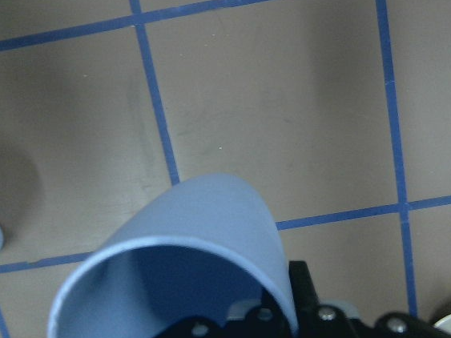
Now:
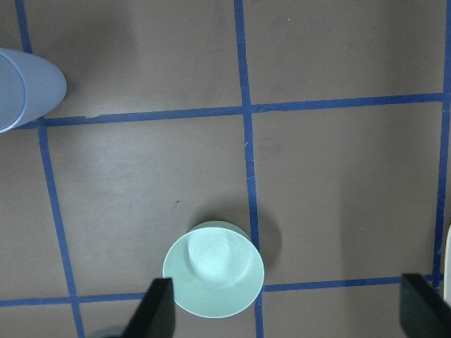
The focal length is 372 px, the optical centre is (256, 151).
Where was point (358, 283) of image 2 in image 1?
out of view
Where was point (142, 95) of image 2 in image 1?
[80, 236]
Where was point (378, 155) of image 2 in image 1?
[336, 273]
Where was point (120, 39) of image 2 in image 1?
[49, 184]
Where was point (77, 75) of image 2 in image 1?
[12, 223]
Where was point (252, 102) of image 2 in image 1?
hidden
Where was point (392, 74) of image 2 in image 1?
[340, 191]
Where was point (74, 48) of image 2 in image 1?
[4, 197]
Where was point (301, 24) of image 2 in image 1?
[234, 150]
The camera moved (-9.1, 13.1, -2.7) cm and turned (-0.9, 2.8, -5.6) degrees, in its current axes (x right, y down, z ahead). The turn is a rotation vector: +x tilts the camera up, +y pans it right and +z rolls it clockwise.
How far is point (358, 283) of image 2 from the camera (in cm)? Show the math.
In image 1: out of view, so can't triangulate
Depth by eye ≈ 48.5 cm
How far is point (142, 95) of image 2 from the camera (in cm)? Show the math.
In image 1: (80, 236)
Lens distortion: small
Without the rotation = (80, 236) rotated by (0.9, -2.8, 5.6) degrees = (50, 213)
Parallax in y = 213 − 95 = 118 px
Pixels from centre = 213 − 151 = 62 px
Depth = (focal length × move down − pixels from centre × move ahead) / parallax = (372 × 13.1 − 62 × (-2.7)) / 118 = (4873.2 − (-167.4)) / 118 = 5040.6 / 118 = 42.7 cm
